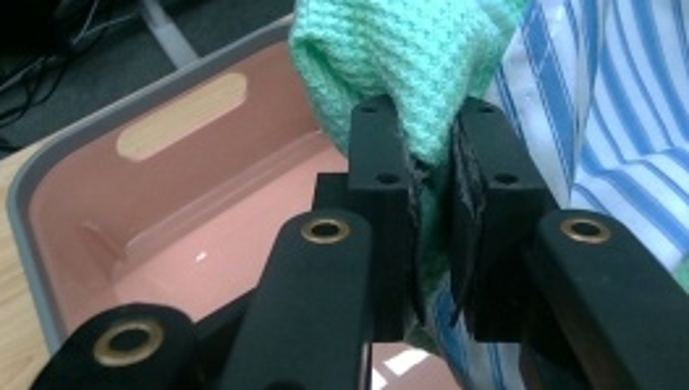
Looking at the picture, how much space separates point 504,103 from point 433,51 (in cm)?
1.7

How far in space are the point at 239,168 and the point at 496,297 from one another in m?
0.306

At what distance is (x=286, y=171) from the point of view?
375 mm

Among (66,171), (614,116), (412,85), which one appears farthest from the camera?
(66,171)

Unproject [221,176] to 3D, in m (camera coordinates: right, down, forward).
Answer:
(-0.078, -0.012, 0.371)

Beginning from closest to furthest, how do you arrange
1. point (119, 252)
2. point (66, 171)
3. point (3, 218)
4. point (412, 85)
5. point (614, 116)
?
point (412, 85), point (614, 116), point (66, 171), point (119, 252), point (3, 218)

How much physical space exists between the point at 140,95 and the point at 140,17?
1.696 metres

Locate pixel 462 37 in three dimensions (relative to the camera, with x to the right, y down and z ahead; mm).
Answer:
(21, -29, 100)

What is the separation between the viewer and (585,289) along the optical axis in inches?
2.46

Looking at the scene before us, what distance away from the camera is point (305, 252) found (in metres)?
0.072

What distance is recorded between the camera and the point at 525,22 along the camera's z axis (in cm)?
10.7

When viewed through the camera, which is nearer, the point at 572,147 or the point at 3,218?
the point at 572,147

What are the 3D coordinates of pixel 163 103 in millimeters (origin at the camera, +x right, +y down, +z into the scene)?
(-102, -52, 326)

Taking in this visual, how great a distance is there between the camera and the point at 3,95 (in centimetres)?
171.1

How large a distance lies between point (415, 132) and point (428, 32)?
0.061ft

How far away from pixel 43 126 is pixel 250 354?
1744 millimetres

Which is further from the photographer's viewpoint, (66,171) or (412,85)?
(66,171)

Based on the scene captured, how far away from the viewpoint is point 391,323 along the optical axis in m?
0.089

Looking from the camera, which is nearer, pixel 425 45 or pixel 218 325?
pixel 218 325

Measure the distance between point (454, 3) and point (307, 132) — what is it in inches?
11.34

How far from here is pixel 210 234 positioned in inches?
13.99

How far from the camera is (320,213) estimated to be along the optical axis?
0.259 feet

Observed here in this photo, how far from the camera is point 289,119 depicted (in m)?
0.376
